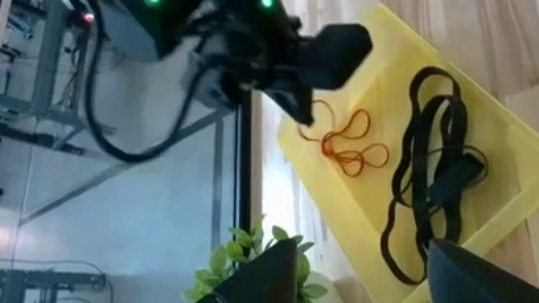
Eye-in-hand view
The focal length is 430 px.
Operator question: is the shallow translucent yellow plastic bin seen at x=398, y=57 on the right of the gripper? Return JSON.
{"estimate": true}
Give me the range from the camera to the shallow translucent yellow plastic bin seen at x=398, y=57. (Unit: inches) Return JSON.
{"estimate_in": 18.8}
